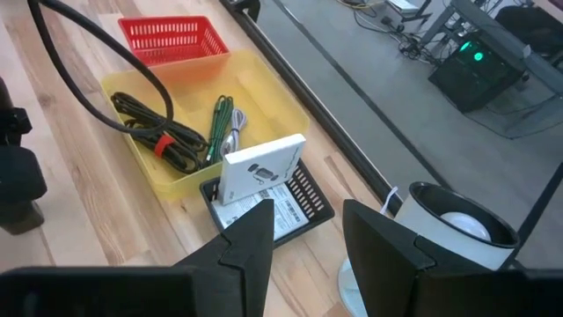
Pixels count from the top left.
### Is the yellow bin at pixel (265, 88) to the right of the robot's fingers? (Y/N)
N

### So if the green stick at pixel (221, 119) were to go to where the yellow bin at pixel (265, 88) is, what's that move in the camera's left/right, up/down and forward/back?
right: 6.9 centimeters, up: 6.3 centimeters, forward: 5.0 centimeters

